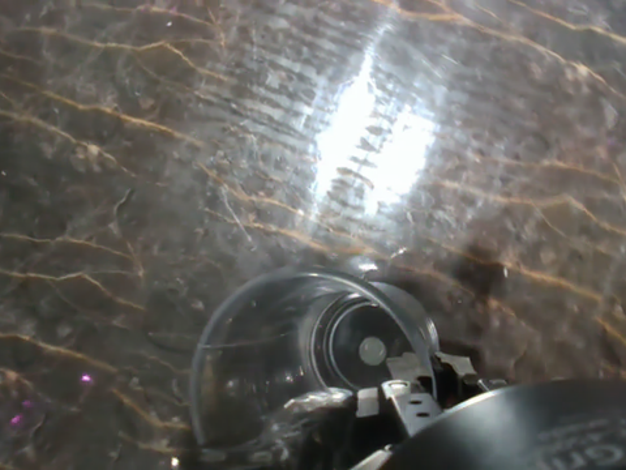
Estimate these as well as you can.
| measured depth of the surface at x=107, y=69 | 35.7 cm |
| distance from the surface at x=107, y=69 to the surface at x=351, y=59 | 14.6 cm |
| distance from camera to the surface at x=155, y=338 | 36.2 cm |
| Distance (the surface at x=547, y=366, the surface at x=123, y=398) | 25.9 cm |
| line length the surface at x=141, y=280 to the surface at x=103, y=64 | 13.0 cm |
